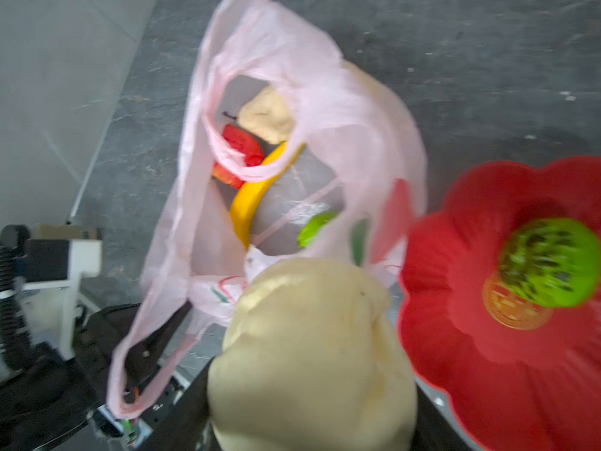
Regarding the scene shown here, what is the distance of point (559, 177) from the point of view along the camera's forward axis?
227 millimetres

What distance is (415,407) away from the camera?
0.072m

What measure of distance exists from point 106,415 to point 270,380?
0.507m

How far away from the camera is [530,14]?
28.1cm

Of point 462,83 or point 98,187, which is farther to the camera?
point 98,187

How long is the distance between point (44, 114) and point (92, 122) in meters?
0.073

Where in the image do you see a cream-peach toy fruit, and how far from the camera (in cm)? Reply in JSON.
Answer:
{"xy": [310, 351], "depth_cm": 7.1}

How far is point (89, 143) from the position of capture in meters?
0.540

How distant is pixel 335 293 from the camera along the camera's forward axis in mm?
79

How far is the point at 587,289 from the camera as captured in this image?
194 mm

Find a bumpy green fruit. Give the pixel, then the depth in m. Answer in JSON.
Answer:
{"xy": [551, 261], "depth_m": 0.201}

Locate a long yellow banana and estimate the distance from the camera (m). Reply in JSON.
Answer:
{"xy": [251, 199], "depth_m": 0.337}

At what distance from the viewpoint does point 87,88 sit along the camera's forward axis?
50.1 cm

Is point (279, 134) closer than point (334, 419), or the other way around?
point (334, 419)

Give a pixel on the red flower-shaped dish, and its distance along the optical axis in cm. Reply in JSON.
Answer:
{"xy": [547, 390], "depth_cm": 23.8}

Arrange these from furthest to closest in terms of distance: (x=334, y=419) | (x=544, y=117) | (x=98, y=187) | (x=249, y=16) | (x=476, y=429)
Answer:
(x=98, y=187)
(x=544, y=117)
(x=476, y=429)
(x=249, y=16)
(x=334, y=419)

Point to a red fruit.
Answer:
[241,146]

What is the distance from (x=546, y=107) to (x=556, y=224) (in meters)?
0.143

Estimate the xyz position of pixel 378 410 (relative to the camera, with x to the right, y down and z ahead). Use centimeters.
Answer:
(2.1, 4.6, 6.7)

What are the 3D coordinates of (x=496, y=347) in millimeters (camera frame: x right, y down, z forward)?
(210, 121, 262)

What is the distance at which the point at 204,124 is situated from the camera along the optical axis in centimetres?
21.5

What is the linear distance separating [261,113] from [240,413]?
30.5cm
